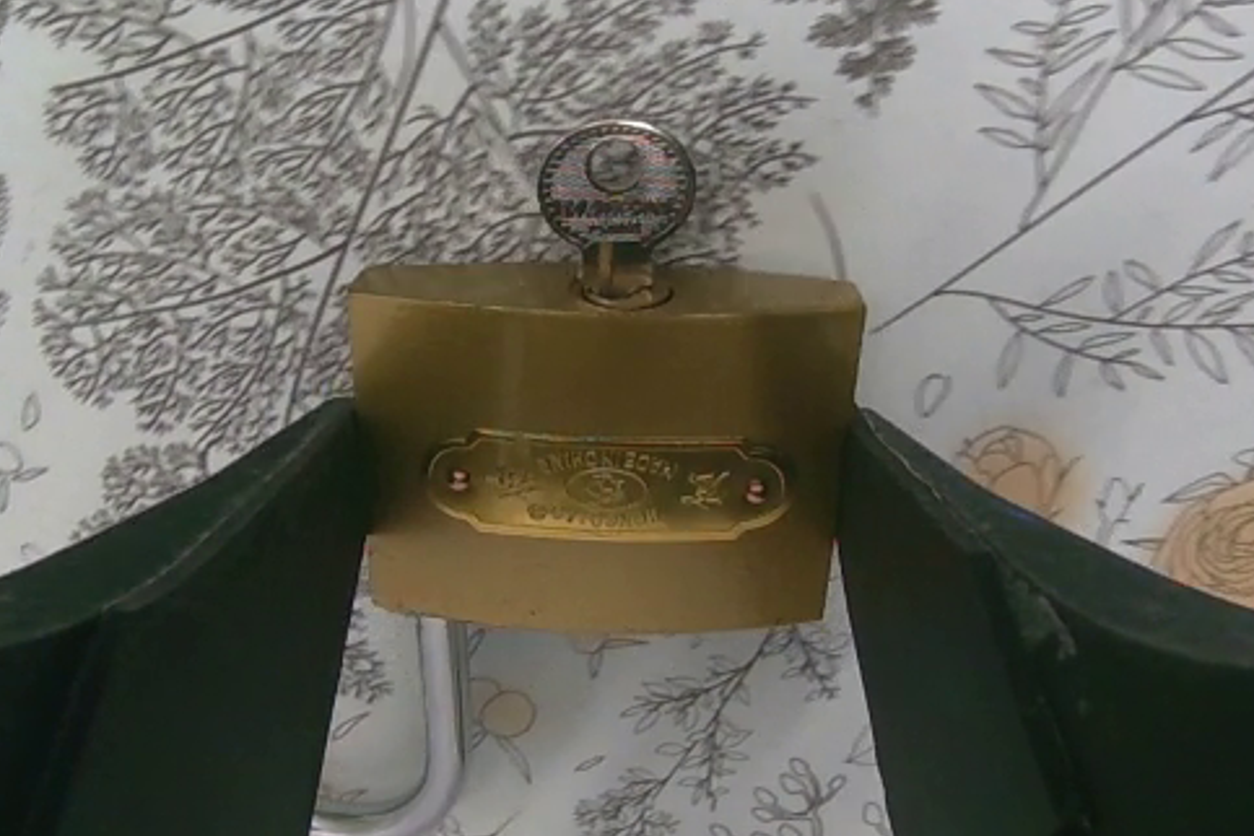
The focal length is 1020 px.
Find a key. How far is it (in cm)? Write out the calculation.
Position in the image: (614, 183)
Endpoints: (616, 120), (616, 307)
Span in the image = 307 − 120 = 187 px
Actual span ≈ 2.4 cm
Depth = focal length × actual span / span in the image = 1020 × 2.4 / 187 = 13.1 cm
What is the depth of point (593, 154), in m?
0.13
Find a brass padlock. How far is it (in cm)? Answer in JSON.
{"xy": [611, 466], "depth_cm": 13.3}
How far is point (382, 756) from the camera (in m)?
0.18
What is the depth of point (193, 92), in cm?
13.7
